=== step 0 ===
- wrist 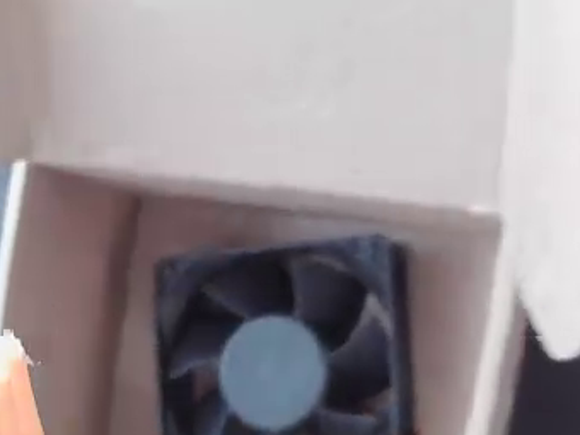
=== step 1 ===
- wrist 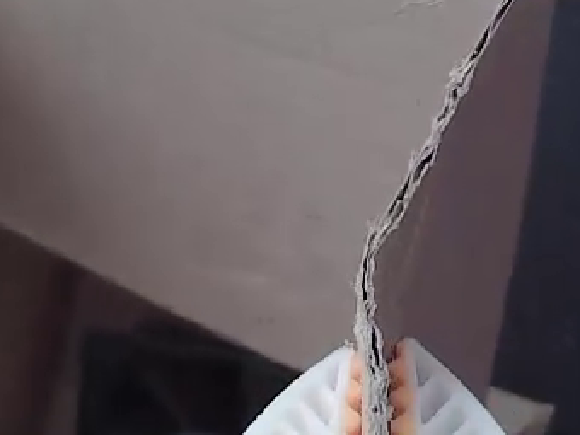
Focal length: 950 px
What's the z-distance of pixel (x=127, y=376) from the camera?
about 11.6 inches

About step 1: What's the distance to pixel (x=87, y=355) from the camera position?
about 11.8 inches

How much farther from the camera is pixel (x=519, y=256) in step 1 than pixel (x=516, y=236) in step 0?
2.0 inches

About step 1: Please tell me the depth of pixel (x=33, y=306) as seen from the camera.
about 12.0 inches

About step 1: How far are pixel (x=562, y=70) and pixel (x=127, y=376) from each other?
about 6.8 inches

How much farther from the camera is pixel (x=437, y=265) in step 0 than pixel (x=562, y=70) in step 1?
2.1 inches

